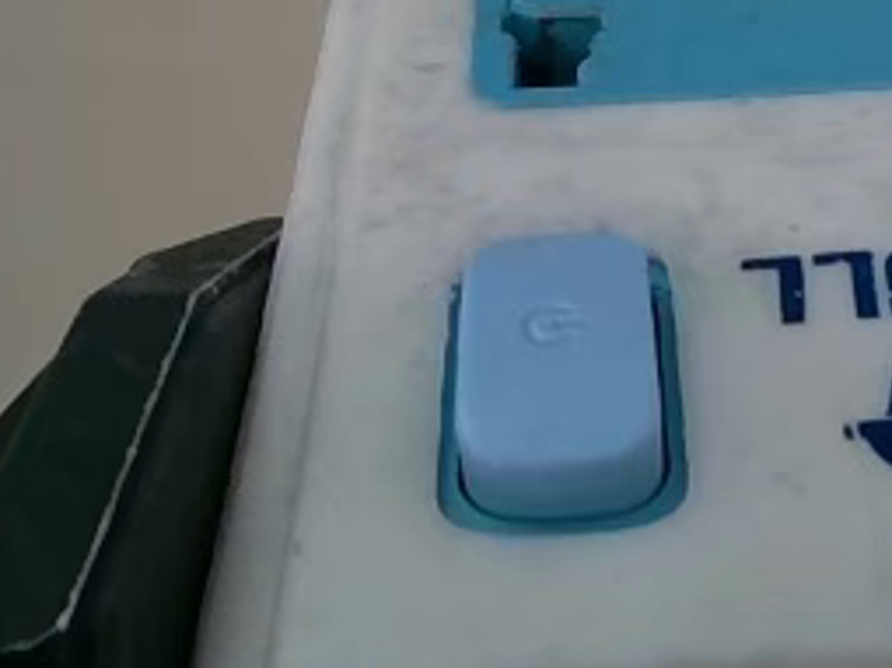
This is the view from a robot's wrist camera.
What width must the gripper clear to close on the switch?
0.4 inches.
